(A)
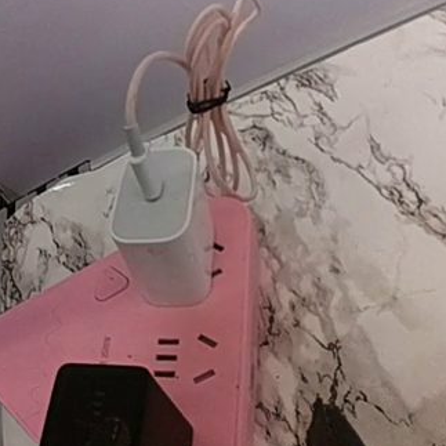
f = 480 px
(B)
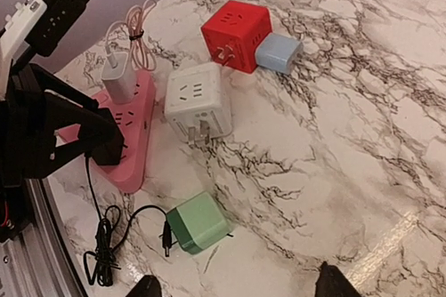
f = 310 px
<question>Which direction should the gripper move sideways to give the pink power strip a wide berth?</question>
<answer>right</answer>
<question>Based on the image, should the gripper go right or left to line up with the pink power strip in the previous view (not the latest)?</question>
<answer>left</answer>
